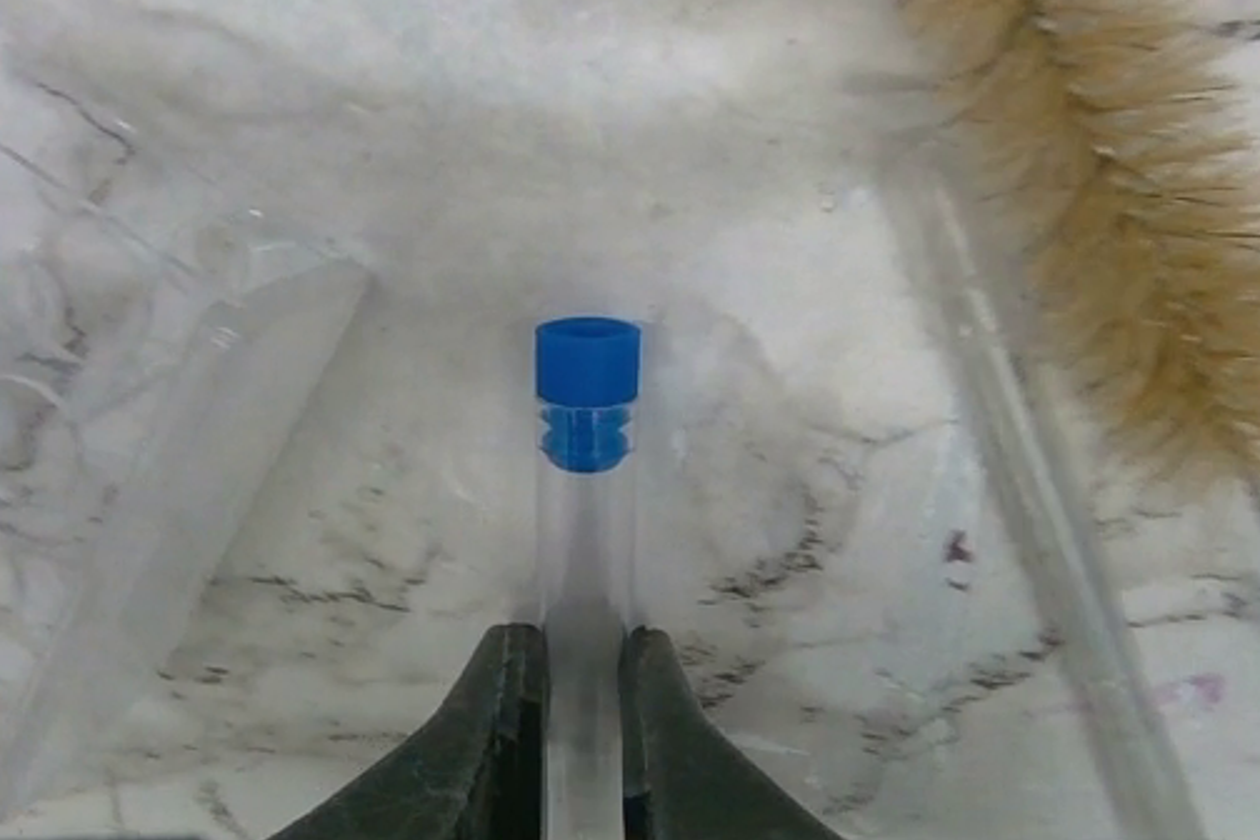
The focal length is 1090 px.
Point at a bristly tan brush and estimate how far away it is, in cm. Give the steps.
Position in the image: (1178, 291)
Edge pixels: (1014, 220), (1237, 120)
Apparent size = √((1237 - 1014)² + (220 - 120)²) = 244 px
Actual size ≈ 2.6 cm
Distance = focal length · actual size / apparent size = 1090 · 2.6 / 244 = 11.6 cm
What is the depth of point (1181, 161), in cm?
12.2
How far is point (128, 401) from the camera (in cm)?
14.9
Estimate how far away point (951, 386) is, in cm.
13.5
